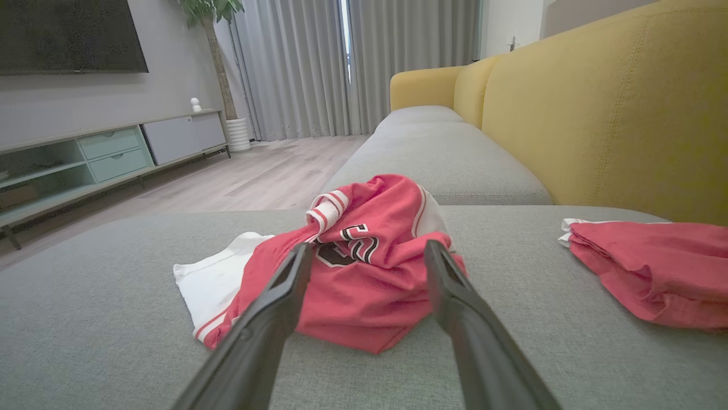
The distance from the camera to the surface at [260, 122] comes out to 3.78 m.
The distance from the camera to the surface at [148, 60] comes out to 2.33 m.
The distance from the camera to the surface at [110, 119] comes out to 2.03 m.
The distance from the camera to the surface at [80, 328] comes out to 0.27 m.
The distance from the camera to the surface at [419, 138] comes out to 1.09 m.
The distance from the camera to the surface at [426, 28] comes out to 3.01 m.
